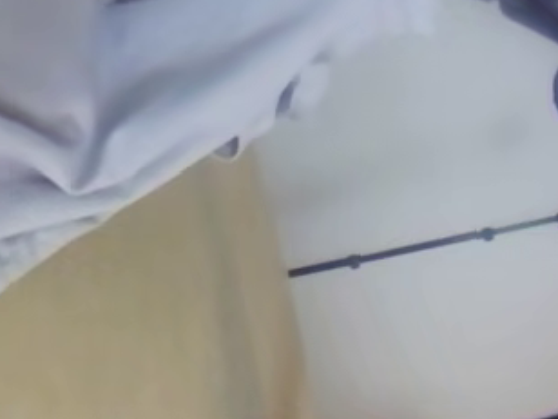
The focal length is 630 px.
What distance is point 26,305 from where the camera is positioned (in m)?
0.279

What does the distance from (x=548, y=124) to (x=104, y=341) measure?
175.5 centimetres

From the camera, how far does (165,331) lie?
0.422 m

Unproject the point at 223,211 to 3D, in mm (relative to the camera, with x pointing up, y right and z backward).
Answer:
(-2, -54, -607)

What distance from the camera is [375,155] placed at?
1.871 m

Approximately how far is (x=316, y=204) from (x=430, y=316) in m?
0.511

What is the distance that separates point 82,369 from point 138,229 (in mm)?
129

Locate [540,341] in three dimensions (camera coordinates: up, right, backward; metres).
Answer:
(-0.289, 0.703, -1.505)

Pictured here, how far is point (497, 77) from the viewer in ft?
5.948

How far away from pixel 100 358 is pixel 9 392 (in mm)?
83

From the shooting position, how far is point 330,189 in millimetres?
1896

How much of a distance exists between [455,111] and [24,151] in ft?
5.702

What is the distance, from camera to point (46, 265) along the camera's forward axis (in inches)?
11.99

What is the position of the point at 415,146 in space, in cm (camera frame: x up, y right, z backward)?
(19.4, 41.9, -184.8)

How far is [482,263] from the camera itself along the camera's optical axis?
5.074 ft

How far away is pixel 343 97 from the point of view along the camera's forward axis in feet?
6.191

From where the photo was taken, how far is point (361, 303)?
161.1 cm

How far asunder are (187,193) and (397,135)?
55.90 inches
